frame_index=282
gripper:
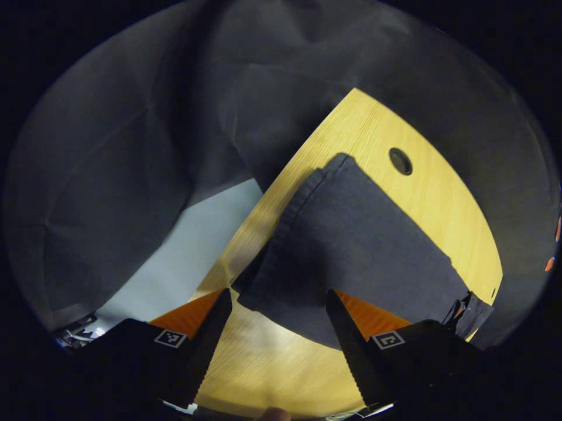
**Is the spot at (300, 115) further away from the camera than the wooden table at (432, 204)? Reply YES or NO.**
YES.

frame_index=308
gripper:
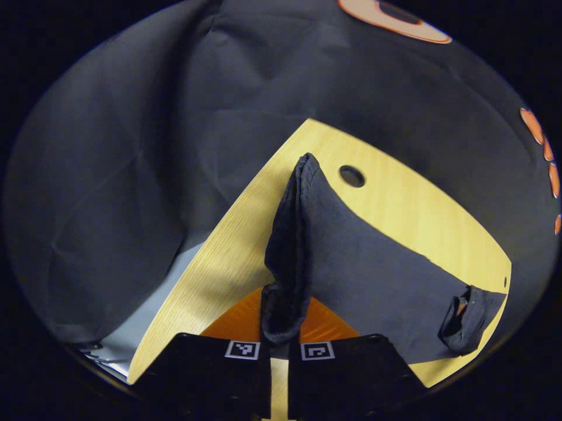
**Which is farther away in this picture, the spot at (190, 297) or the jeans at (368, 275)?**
The jeans at (368, 275).

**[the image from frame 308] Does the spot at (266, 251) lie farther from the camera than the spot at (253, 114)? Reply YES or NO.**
NO.

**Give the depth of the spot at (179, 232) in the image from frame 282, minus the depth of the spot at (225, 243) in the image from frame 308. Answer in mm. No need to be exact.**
638 mm.

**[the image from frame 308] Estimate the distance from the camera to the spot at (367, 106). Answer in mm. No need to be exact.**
352 mm.

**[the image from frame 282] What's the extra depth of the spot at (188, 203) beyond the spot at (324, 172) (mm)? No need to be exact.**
613 mm.

